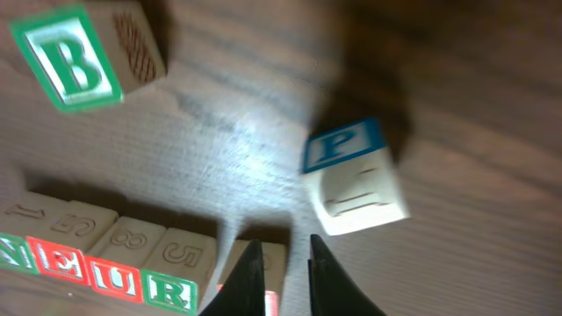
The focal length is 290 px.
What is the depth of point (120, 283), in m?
0.150
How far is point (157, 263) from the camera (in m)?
0.146
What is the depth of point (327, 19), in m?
0.103
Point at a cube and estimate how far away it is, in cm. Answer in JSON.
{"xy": [348, 172], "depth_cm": 9.6}
